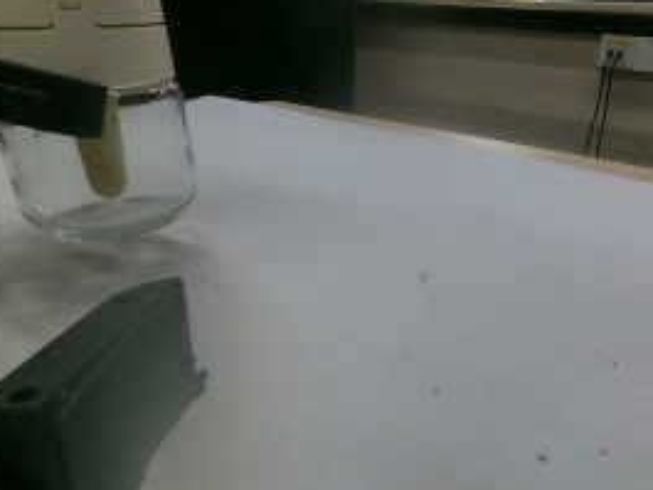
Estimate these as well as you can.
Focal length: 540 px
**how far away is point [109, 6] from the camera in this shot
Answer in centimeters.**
23.9 cm.

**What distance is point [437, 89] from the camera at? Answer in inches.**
63.7 in.

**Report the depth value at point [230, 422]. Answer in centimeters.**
19.9 cm.

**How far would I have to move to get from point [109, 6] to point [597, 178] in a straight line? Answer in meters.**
0.345 m.

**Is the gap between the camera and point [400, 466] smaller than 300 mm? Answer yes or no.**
Yes.

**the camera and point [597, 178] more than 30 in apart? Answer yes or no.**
No.

